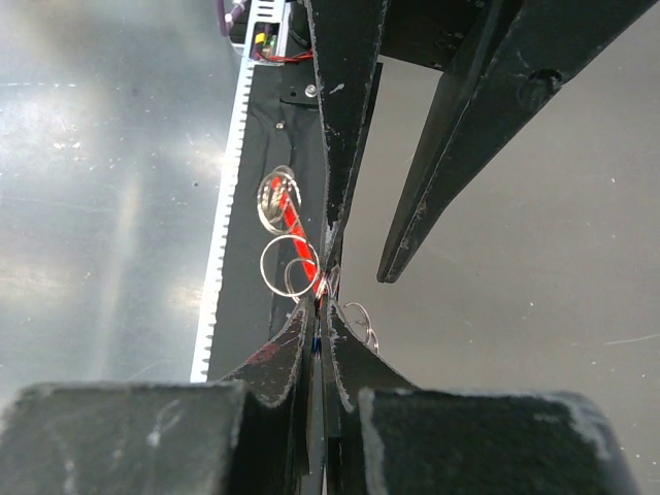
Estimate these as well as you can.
1. Give the 3D distance separating the point at (288, 262) and the point at (237, 231). Tell me briefly.
Estimated: 0.060 meters.
2. Please identify which of the point at (237, 231) and the point at (460, 58) is nearest the camera. Tell me briefly.
That would be the point at (460, 58).
3. How much farther from the camera is the point at (288, 262) than the point at (425, 27)? Tell me briefly.
It's 0.281 meters farther away.
